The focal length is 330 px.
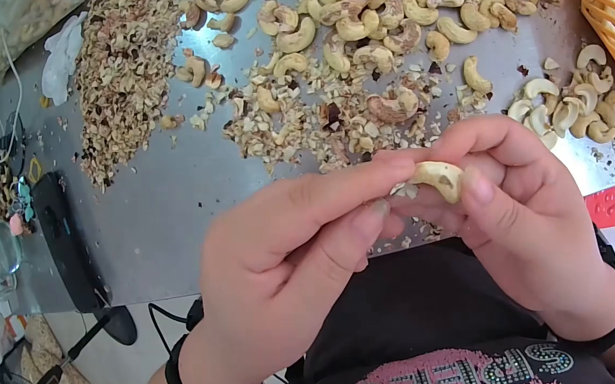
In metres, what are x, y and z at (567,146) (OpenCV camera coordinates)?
(0.175, -0.032, 0.175)

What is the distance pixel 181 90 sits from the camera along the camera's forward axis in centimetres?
24.1

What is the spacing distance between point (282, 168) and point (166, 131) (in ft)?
0.353

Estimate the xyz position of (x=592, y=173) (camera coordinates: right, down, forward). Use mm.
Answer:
(202, -14, 173)

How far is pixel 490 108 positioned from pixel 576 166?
0.262 ft

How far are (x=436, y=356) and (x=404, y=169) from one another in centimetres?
16.7

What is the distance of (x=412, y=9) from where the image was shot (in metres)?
0.176

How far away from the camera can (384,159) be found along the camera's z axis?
12.0cm

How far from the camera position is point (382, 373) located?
0.208 m

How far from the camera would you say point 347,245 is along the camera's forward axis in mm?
123

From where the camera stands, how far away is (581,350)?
0.151m

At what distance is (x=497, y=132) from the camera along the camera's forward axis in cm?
12.0

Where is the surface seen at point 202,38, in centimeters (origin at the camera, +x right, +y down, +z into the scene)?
(-8.7, -11.3, 22.6)

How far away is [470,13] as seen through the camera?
16.5 centimetres

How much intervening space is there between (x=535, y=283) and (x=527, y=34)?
0.537 feet

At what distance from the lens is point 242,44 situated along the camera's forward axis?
22.0 centimetres

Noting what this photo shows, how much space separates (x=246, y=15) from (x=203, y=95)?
66 millimetres
